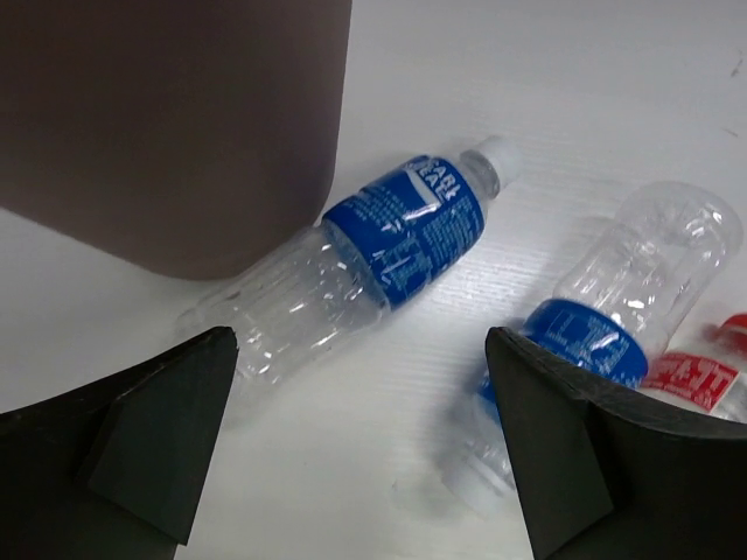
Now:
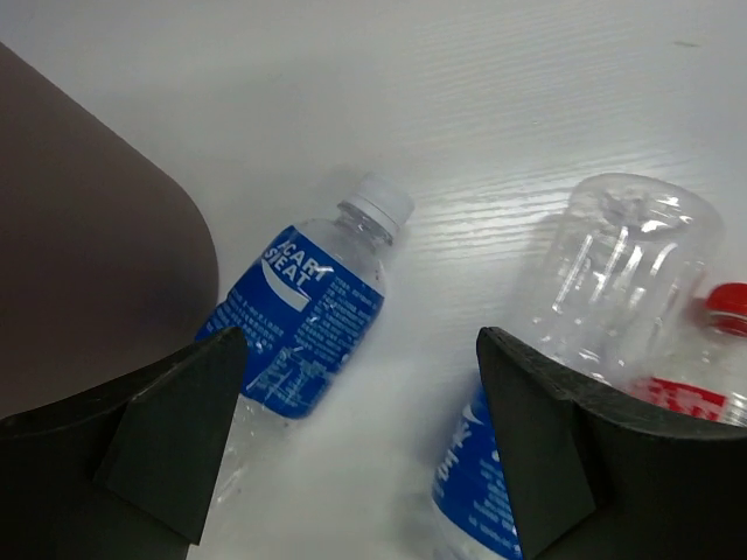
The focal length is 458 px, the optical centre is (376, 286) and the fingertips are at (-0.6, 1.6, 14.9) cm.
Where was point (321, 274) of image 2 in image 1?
[455, 188]
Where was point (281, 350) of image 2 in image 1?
[409, 236]
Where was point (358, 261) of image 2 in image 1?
[478, 195]
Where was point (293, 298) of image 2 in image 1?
[430, 198]
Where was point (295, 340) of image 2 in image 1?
[423, 232]
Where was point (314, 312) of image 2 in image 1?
[443, 215]
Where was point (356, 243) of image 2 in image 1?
[477, 183]
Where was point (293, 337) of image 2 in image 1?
[422, 229]
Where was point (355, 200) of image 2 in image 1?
[484, 151]
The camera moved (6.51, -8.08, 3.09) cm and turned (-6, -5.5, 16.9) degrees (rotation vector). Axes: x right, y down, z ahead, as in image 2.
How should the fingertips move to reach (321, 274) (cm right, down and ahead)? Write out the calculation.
Same point in image 1: (455, 188)
Lens distortion: small
With the camera's turn undone = (455, 188) rotated by (6, 5.5, -16.9) degrees = (463, 108)
Disparity in y = 108 − 274 = -166 px
Pixels from centre = 108 − 286 = -178 px
Depth = (focal length × move down − pixels from centre × move ahead) ÷ disparity = (458 × (-8.08) − (-178) × 3.09) ÷ (-166) = (-3700.64 − (-550.02)) ÷ (-166) = -3150.62 ÷ (-166) = 19.0 cm
Right of the camera = (x − centre x) × depth ÷ focal length = (321 − 376) × 19.0 ÷ 458 = -2.3 cm
Down from the camera = (y − centre y) × depth ÷ focal length = (274 − 286) × 19.0 ÷ 458 = -0.5 cm
Offset = (right, down, depth) − fingertips = (-2.3, -0.5, 19.0) − (-0.6, 1.6, 14.9) = (-1.7, -2.1, 4.1) cm
Between the fingers? no
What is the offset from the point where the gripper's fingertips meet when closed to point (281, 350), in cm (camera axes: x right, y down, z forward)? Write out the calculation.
Same point in image 1: (409, 236)
Lens distortion: small
With the camera's turn undone = (409, 236) rotated by (6, 5.5, -16.9) degrees = (430, 172)
Disparity in y = 172 − 350 = -178 px
Pixels from centre = 172 − 286 = -114 px
Depth = (focal length × move down − pixels from centre × move ahead) ÷ disparity = (458 × (-8.08) − (-114) × 3.09) ÷ (-178) = (-3700.64 − (-352.26)) ÷ (-178) = -3348.38 ÷ (-178) = 18.8 cm
Right of the camera = (x − centre x) × depth ÷ focal length = (281 − 376) × 18.8 ÷ 458 = -3.9 cm
Down from the camera = (y − centre y) × depth ÷ focal length = (350 − 286) × 18.8 ÷ 458 = 2.6 cm
Offset = (right, down, depth) − fingertips = (-3.9, 2.6, 18.8) − (-0.6, 1.6, 14.9) = (-3.3, 1.0, 3.9) cm
Between the fingers? no
